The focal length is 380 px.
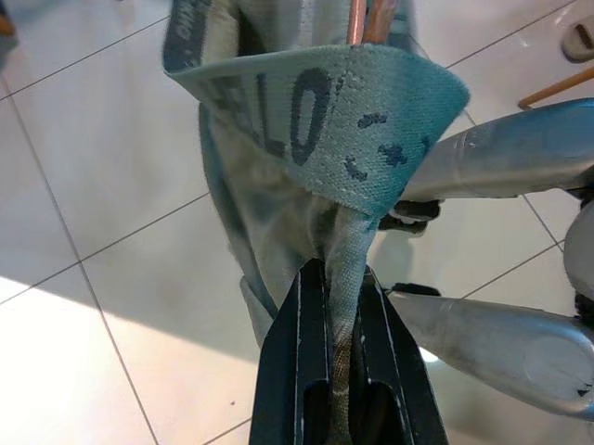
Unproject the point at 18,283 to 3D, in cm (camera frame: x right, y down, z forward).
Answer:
(-69.3, 15.4, 91.5)

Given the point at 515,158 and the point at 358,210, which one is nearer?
the point at 358,210

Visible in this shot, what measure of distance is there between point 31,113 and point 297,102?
3.830ft

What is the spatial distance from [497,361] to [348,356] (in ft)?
1.266

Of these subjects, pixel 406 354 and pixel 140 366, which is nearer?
pixel 406 354

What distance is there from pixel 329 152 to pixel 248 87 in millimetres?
38

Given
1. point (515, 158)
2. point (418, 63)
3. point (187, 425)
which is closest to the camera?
point (418, 63)

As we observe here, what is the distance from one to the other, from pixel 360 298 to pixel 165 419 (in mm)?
963

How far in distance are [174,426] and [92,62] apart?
3.146 feet

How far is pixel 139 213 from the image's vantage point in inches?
37.47

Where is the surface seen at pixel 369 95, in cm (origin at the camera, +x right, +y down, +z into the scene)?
(1.3, -2.4, 7.0)

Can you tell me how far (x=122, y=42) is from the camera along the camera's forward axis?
40.32 inches

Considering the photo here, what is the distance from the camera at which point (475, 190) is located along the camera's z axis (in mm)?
505

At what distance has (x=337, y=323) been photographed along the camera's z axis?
79 mm

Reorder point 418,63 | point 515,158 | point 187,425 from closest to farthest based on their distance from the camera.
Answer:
point 418,63 < point 515,158 < point 187,425

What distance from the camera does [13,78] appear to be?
988mm

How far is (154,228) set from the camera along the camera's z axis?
0.946 m

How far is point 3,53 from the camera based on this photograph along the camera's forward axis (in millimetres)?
996

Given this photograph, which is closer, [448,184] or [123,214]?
[448,184]

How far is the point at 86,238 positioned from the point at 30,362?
1.032 ft

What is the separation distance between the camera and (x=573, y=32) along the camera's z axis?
109.0 cm

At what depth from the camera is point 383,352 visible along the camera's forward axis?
72mm

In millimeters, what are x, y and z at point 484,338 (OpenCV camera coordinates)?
(201, 129, 405)
